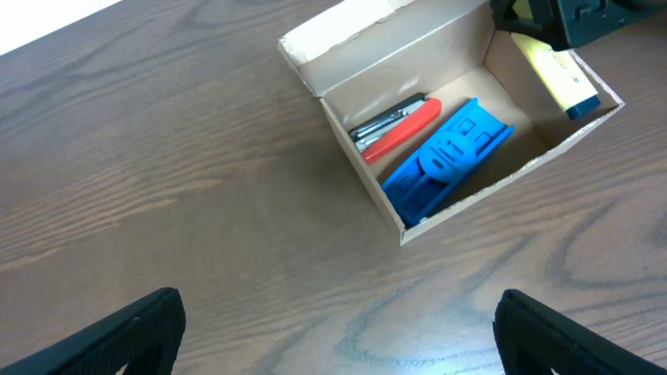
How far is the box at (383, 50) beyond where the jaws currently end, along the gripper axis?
Roughly 263 mm.
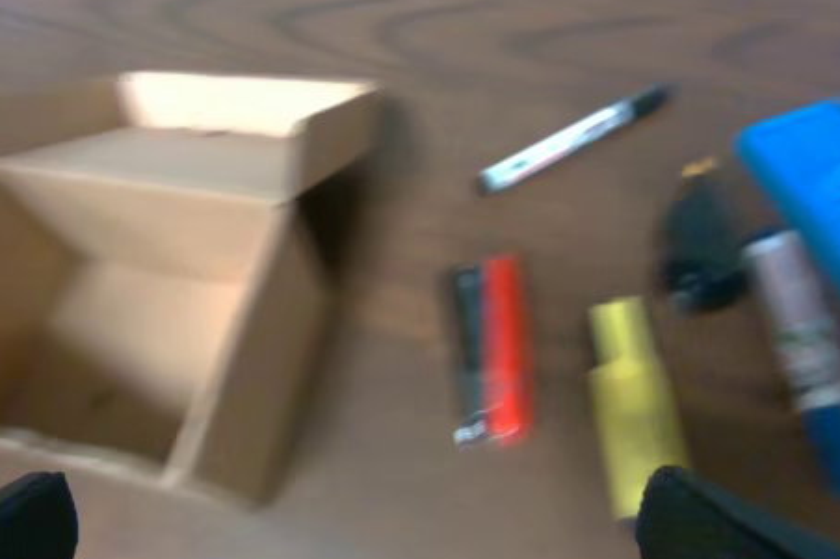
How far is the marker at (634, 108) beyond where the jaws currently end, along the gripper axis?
Roughly 329 mm.
